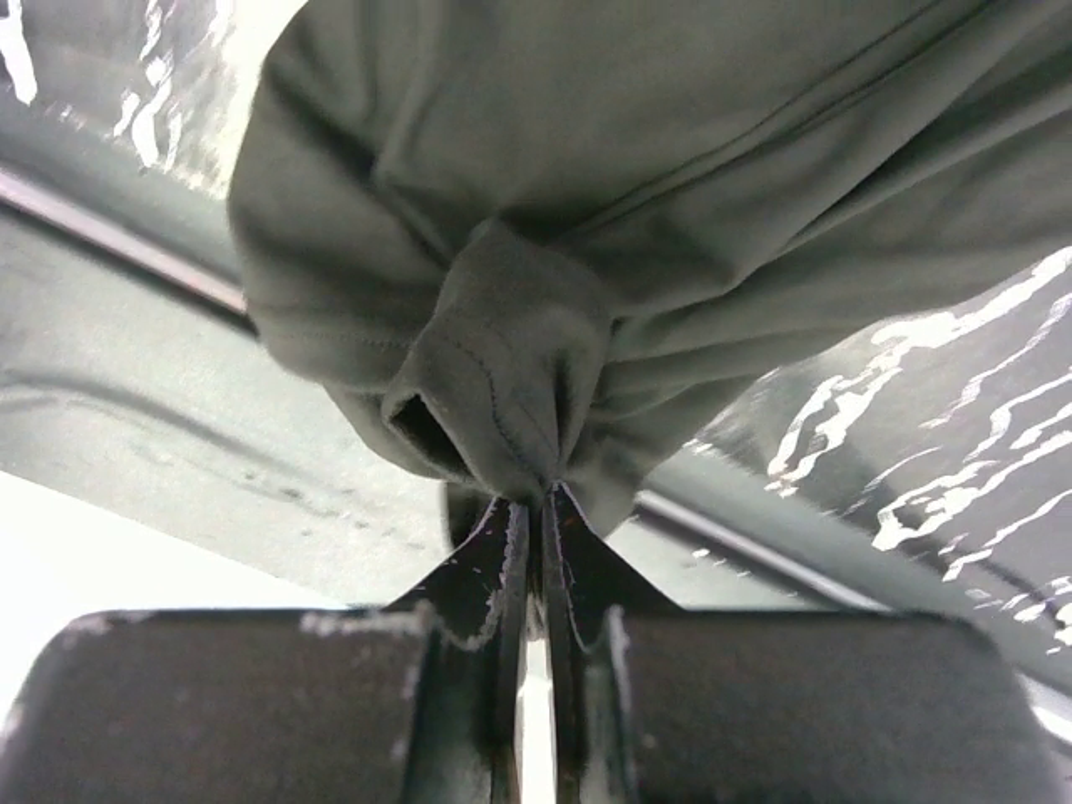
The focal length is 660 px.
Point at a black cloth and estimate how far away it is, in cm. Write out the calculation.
Position in the image: (538, 226)
Endpoints: (245, 266), (1027, 266)
Apparent span = 1027 - 245 = 782 px
True span: about 21.9 cm
Depth = focal length * true span / apparent span = 660 * 21.9 / 782 = 18.5 cm
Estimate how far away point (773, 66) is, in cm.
15.7
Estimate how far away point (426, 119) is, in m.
0.164
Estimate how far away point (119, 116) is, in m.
0.186
